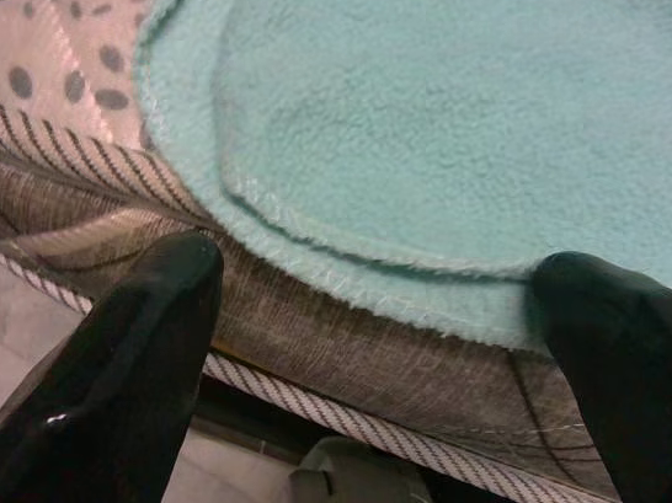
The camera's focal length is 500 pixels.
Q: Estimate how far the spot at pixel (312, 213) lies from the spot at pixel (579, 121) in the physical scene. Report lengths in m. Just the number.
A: 0.068
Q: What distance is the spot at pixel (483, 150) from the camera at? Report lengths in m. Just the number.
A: 0.112
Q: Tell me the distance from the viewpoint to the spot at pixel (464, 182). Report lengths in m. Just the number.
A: 0.110
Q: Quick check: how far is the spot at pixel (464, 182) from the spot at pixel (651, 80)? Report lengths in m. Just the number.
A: 0.059
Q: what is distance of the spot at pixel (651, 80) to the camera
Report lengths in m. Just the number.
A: 0.121
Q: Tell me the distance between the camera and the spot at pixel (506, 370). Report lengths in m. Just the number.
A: 0.118
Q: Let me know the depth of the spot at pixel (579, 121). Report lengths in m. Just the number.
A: 0.116
